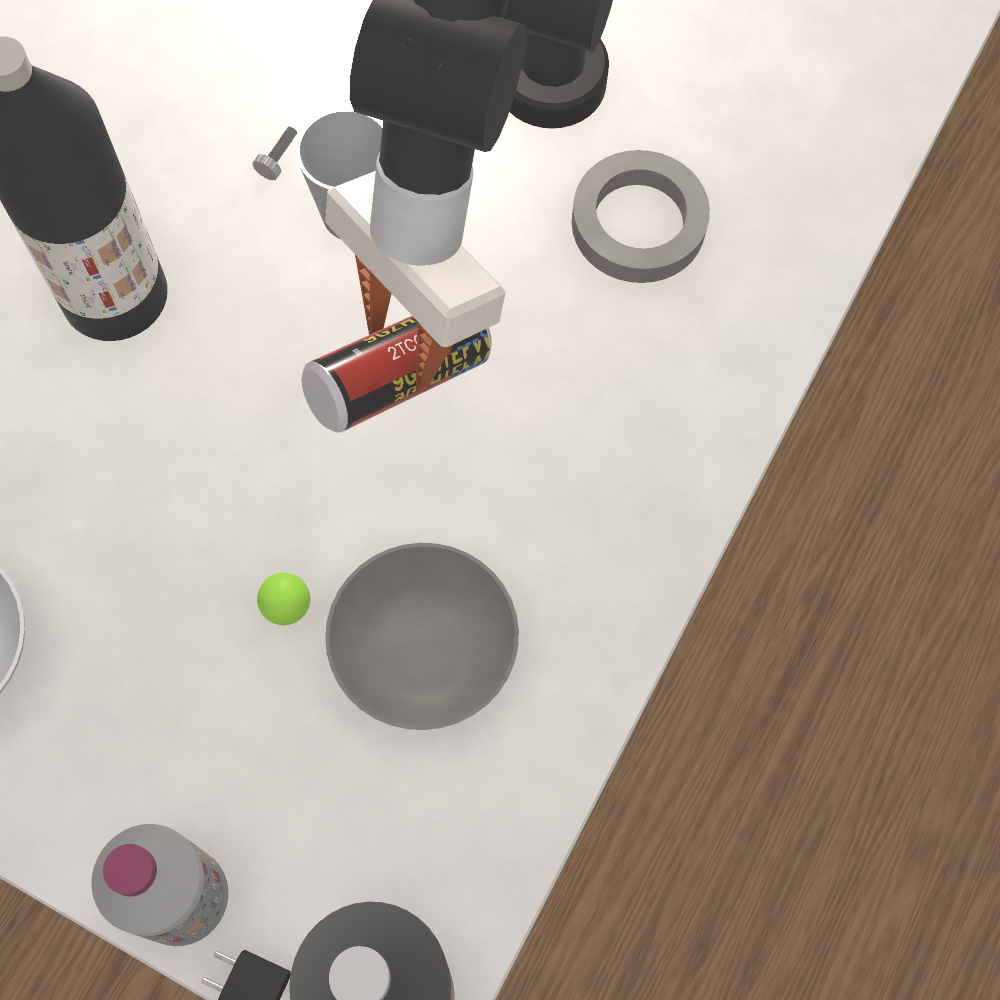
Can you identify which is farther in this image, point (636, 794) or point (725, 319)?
point (636, 794)

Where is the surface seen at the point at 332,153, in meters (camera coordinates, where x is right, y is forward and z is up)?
(-0.138, 1.210, 0.285)

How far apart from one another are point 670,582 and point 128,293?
47.8cm

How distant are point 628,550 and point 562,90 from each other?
1.330ft

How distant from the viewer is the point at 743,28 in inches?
52.07

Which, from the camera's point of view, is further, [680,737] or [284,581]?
[680,737]

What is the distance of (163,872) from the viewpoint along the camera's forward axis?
3.004 feet

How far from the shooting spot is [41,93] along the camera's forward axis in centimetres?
95.5

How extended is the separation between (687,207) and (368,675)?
0.471 metres

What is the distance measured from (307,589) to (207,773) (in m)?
0.153

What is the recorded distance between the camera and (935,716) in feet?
5.880

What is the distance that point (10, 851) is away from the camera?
1.061 m

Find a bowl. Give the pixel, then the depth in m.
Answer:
(422, 636), 1.117 m

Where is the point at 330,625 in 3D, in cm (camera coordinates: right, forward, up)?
(-12.5, 108.6, -9.3)

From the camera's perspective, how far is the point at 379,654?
1112 millimetres

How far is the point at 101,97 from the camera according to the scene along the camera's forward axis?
1286 millimetres

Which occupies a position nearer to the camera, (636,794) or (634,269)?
(634,269)

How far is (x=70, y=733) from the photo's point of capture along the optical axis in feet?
3.580
